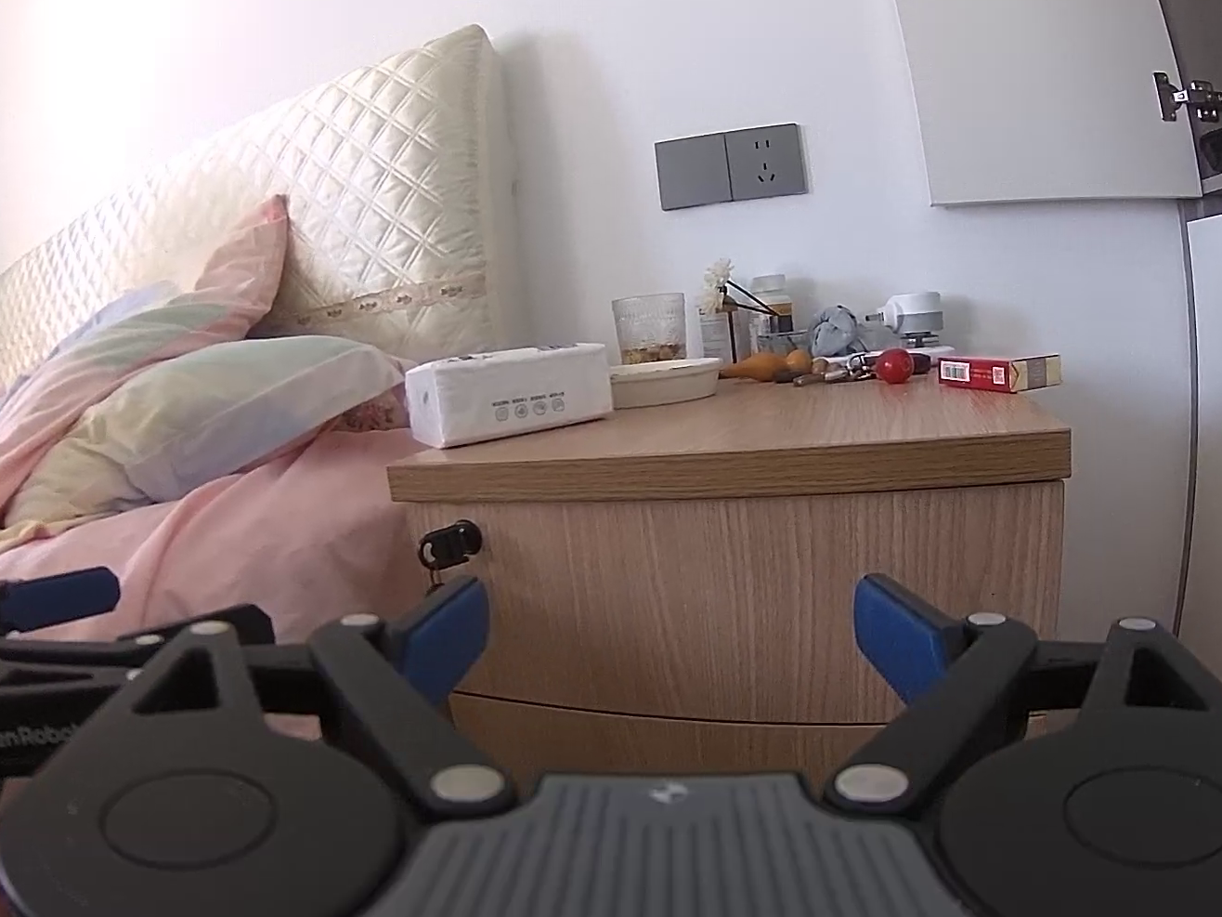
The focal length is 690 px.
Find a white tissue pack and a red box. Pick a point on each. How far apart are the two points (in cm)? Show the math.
White tissue pack: pixel (487, 396), depth ≈ 45.8 cm
Red box: pixel (1013, 375), depth ≈ 41.9 cm
Gap in the image plane ≈ 35.3 cm
Depth gap = 45.8 − 41.9 = 3.9 cm
Straight-line distance = √(gap in the image plane² + depth gap²) = √(35.3² + 3.9²) = 35.5 cm
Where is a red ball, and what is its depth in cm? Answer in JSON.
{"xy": [894, 366], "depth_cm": 53.9}
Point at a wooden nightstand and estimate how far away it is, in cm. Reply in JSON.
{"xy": [672, 564], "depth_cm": 37.7}
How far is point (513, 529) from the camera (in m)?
0.40
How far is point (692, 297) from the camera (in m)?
0.81
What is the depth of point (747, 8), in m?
0.73
